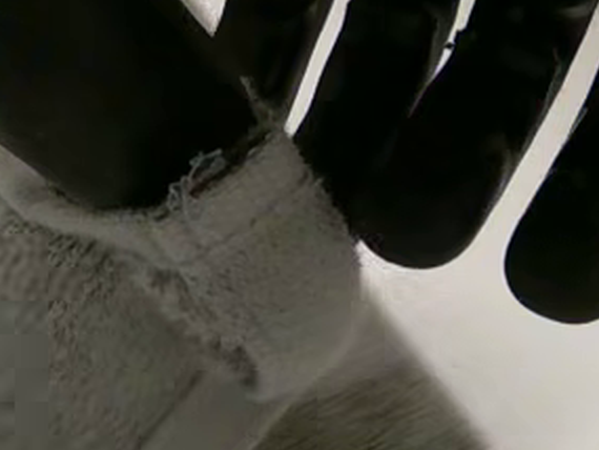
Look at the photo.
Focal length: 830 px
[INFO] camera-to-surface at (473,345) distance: 12.8 in
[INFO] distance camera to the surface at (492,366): 12.7 in
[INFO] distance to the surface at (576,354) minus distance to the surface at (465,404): 1.9 in
